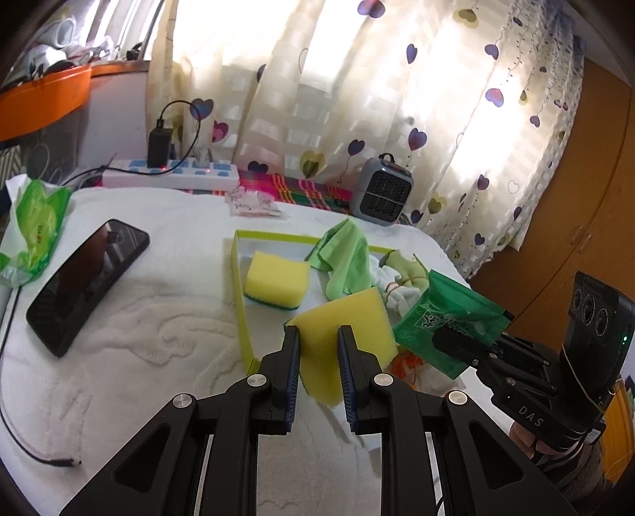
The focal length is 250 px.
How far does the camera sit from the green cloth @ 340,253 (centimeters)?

27.3

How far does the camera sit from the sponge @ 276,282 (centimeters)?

21.9

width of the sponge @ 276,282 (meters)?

0.057

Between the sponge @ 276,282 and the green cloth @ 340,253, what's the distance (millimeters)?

88

